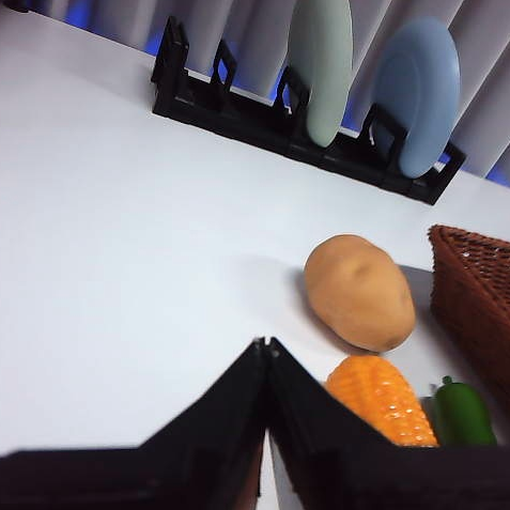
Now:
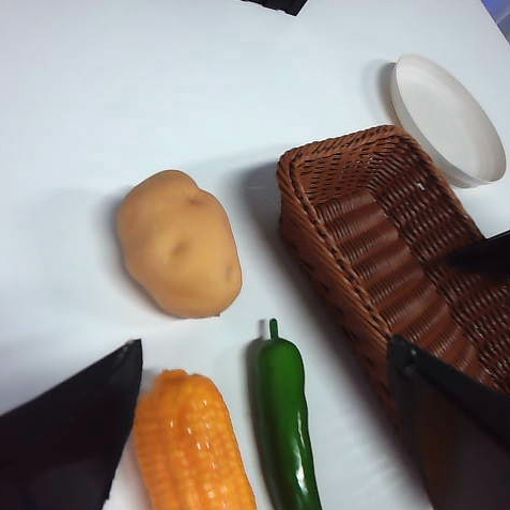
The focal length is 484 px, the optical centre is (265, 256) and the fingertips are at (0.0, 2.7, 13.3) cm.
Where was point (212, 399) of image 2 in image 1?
[399, 375]
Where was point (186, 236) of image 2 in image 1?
[366, 262]
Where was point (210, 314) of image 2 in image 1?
[385, 339]
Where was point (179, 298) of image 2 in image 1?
[360, 313]
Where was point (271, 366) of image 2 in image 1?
[450, 399]
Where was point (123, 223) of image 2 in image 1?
[310, 267]
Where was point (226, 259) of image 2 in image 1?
[399, 288]
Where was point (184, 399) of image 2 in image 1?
[374, 363]
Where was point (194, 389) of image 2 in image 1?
[381, 360]
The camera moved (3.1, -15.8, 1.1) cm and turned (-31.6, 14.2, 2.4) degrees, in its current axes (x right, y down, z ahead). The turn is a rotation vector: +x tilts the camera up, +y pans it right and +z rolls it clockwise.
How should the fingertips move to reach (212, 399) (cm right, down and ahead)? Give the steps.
In image 1: (399, 375)
Lens distortion: small
Corrected for the turn = (399, 375) rotated by (31.6, -14.2, -2.4) degrees = (273, 97)
Disparity in y = 97 - 399 = -302 px
Pixels from centre = 97 - 256 = -159 px
Depth = (focal length * move down - pixels from centre * move ahead) / disparity = (484 * (-15.8) - (-159) * 1.1) / (-302) = (-7647.2 - (-174.9)) / (-302) = -7472.3 / (-302) = 24.7 cm
Right of the camera = (x - centre x) * depth / focal length = (212 - 265) * 24.7 / 484 = -2.7 cm
Down from the camera = (y - centre y) * depth / focal length = (399 - 256) * 24.7 / 484 = 7.3 cm
Offset = (right, down, depth) - fingertips = (-2.7, 7.3, 24.7) - (0.0, 2.7, 13.3) = (-2.7, 4.6, 11.4) cm
Is that point where the fingertips would close? no
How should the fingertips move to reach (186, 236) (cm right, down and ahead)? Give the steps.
In image 1: (366, 262)
Lens distortion: small
Corrected for the turn = (366, 262) rotated by (31.6, -14.2, -2.4) degrees = (242, -34)
Disparity in y = -34 - 236 = -270 px
Pixels from centre = -34 - 256 = -290 px
Depth = (focal length * move down - pixels from centre * move ahead) / disparity = (484 * (-15.8) - (-290) * 1.1) / (-270) = (-7647.2 - (-319)) / (-270) = -7328.2 / (-270) = 27.1 cm
Right of the camera = (x - centre x) * depth / focal length = (186 - 265) * 27.1 / 484 = -4.4 cm
Down from the camera = (y - centre y) * depth / focal length = (236 - 256) * 27.1 / 484 = -1.1 cm
Offset = (right, down, depth) - fingertips = (-4.4, -1.1, 27.1) - (0.0, 2.7, 13.3) = (-4.4, -3.8, 13.8) cm
Is that point where the fingertips would close? no
